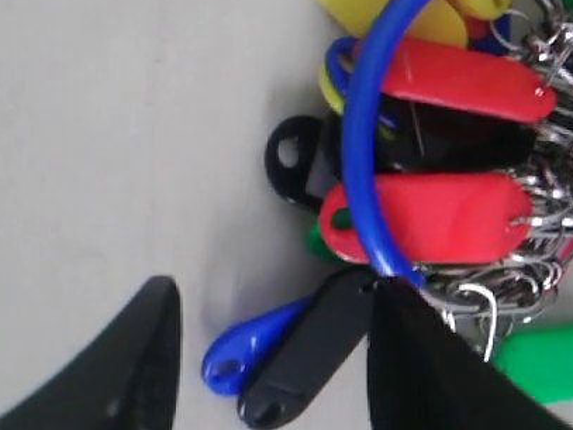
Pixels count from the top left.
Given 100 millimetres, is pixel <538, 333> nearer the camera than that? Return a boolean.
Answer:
False
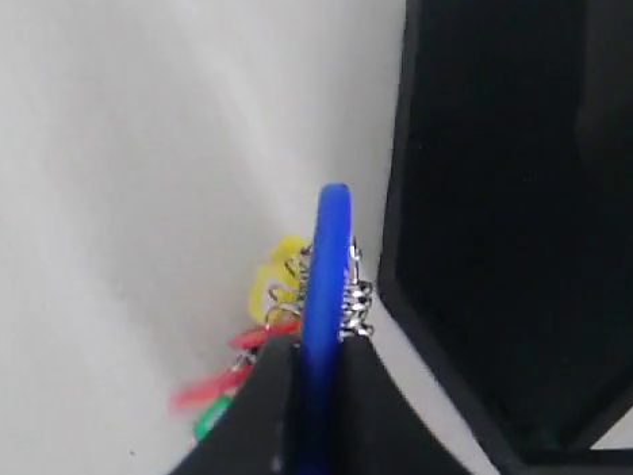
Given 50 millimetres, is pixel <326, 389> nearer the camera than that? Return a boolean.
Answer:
False
